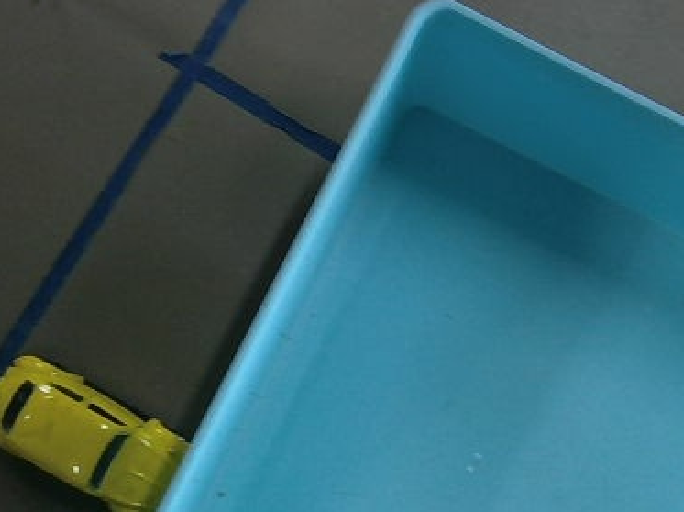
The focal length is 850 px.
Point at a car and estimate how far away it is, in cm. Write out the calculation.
Location: (44, 417)
Edge pixels: (57, 478), (105, 395)
Apparent size = sqrt((105 - 57)^2 + (478 - 395)^2) = 96 px
Actual size ≈ 4.4 cm
Distance from the camera = focal length * actual size / apparent size = 850 * 4.4 / 96 = 39.0 cm
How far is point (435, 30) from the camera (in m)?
0.367
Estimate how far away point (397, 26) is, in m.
0.446
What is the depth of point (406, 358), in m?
0.428
